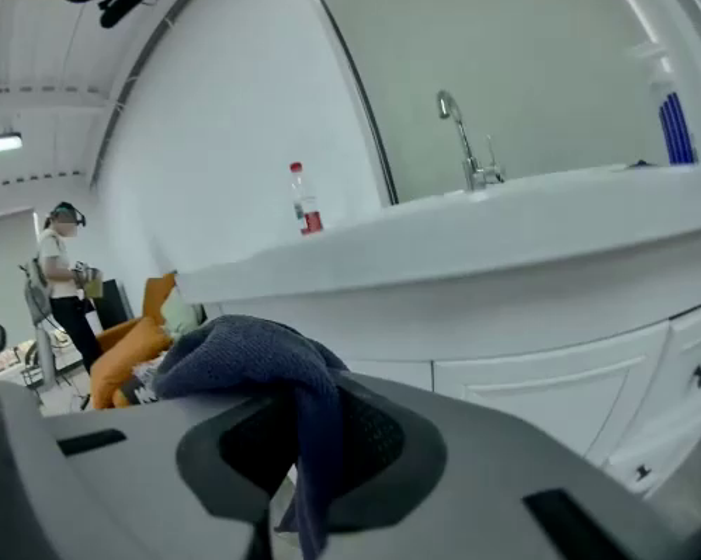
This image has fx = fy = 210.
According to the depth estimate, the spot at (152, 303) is 107cm from the camera.
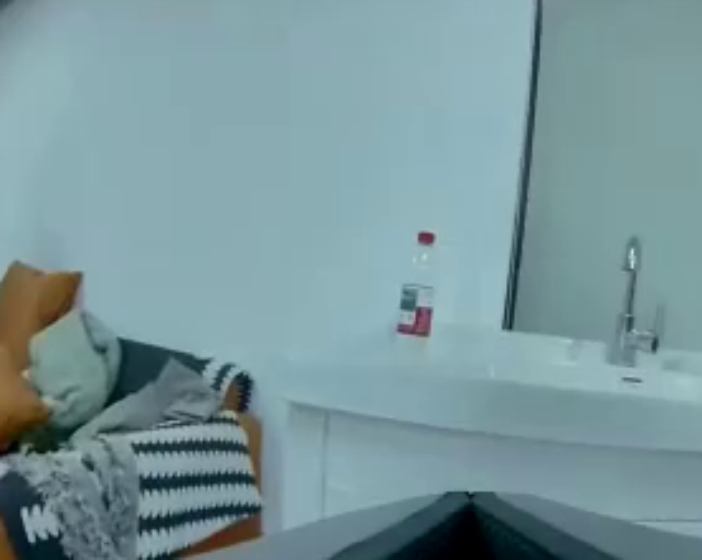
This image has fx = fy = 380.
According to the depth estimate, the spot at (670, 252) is 80cm from the camera.
